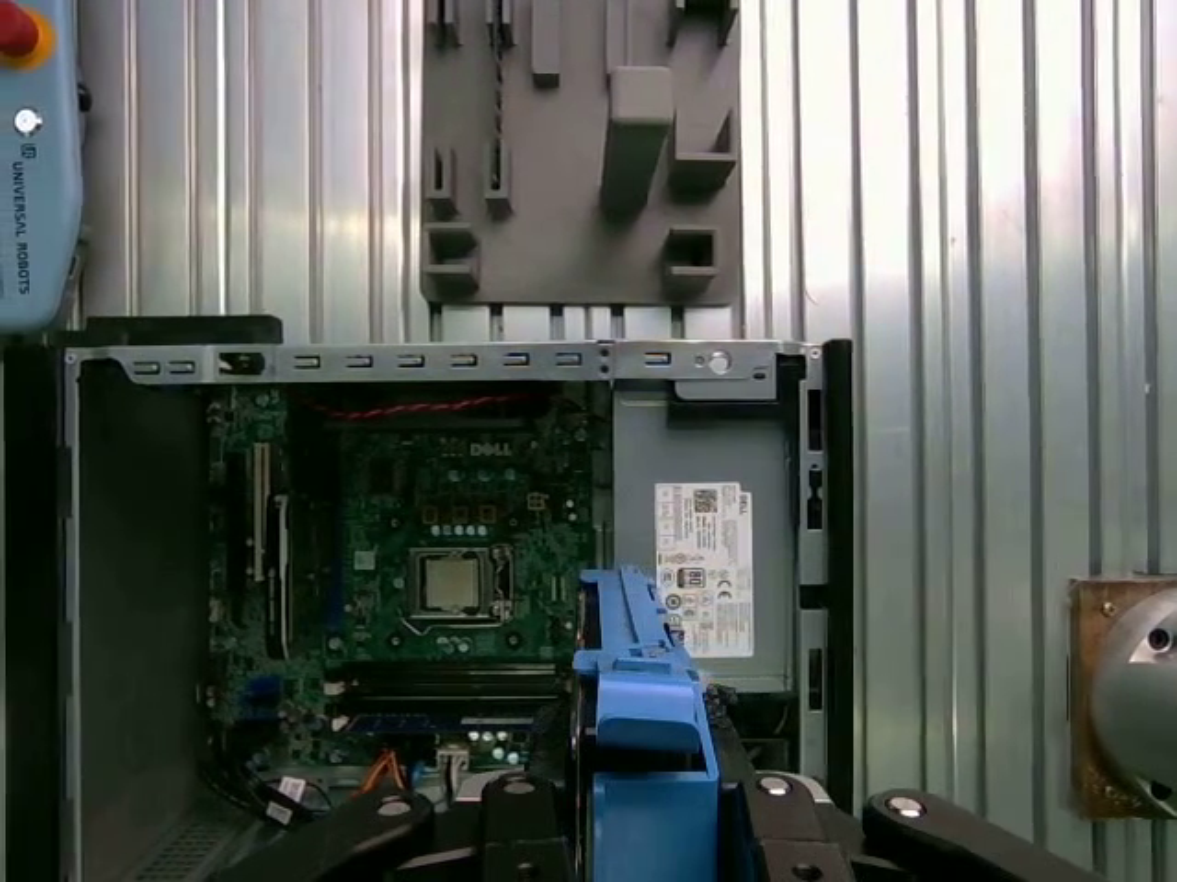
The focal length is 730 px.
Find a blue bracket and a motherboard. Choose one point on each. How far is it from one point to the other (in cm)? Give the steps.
Blue bracket: at (655, 818), depth ≈ 11.7 cm
Motherboard: at (401, 541), depth ≈ 45.8 cm
Offset in the image plane ≈ 12.9 cm
Depth offset = 45.8 − 11.7 = 34.1 cm
Distance = √(offset in the image plane² + depth offset²) = √(12.9² + 34.1²) = 36.5 cm
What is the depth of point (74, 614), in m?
0.31
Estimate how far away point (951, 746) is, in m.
0.48
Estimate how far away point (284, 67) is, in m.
0.48
